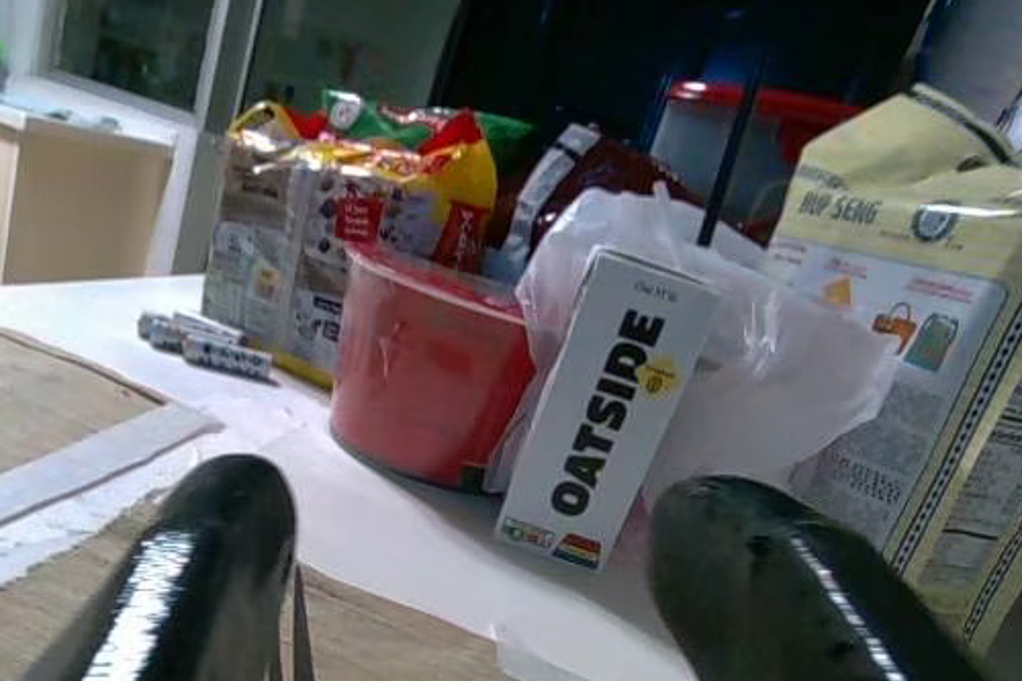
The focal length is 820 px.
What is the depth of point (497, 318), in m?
0.325
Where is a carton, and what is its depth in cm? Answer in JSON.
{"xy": [642, 318], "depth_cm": 28.9}
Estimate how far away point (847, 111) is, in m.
0.426
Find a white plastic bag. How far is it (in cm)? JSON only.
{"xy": [792, 373], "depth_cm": 28.4}
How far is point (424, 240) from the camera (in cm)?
43.3
